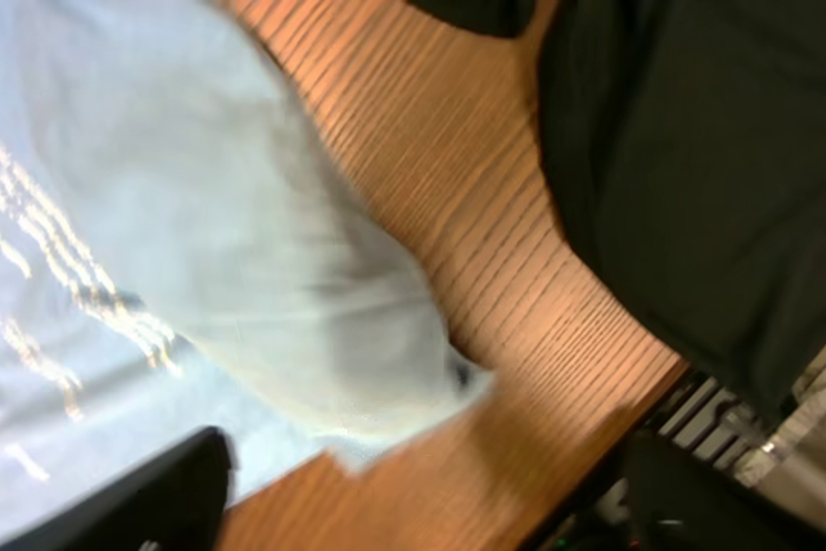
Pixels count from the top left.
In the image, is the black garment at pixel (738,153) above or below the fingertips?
above
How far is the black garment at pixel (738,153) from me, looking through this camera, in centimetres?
29.0 centimetres
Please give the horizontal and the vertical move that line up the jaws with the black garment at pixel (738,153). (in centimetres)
18.2 centimetres to the right, 1.5 centimetres up
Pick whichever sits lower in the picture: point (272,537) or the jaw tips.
point (272,537)
